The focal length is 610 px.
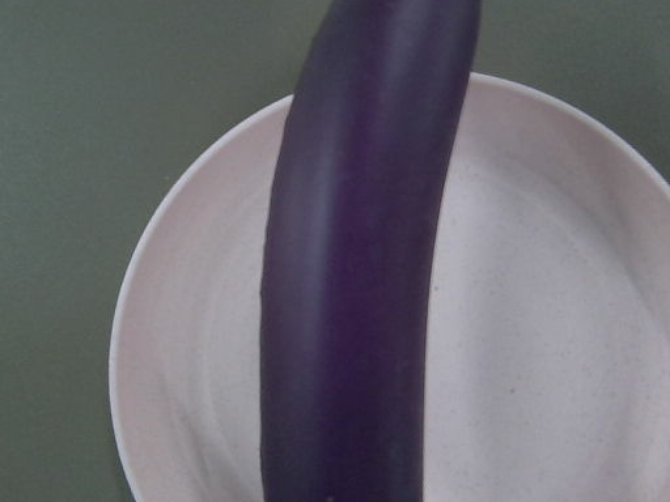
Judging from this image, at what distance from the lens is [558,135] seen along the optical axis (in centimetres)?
21.2

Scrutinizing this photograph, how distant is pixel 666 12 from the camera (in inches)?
8.82

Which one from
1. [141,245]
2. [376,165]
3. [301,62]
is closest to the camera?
[376,165]

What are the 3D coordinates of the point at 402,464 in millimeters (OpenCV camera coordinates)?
(15, 47, 136)

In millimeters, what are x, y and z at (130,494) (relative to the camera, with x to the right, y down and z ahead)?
(-84, 100, 246)

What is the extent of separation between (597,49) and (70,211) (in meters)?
0.21

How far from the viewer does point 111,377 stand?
213mm

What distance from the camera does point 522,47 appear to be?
22.8 cm

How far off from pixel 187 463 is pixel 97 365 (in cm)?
5.6

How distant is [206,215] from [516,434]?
140mm

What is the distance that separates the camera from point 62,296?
24.6cm

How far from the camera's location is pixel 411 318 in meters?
0.14

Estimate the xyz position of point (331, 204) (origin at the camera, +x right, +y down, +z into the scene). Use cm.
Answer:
(-0.1, -1.0, 13.0)

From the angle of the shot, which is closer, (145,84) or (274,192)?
(274,192)

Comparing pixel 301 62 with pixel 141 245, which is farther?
pixel 301 62

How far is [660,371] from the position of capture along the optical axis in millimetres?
217

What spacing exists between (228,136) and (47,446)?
0.15 m

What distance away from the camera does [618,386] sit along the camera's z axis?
0.22m

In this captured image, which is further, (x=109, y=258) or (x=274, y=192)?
(x=109, y=258)

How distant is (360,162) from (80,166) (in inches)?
6.21

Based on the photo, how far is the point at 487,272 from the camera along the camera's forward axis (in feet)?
0.75

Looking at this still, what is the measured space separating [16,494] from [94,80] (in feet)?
0.58

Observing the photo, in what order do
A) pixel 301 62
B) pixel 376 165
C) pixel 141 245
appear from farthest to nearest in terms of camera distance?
pixel 301 62
pixel 141 245
pixel 376 165
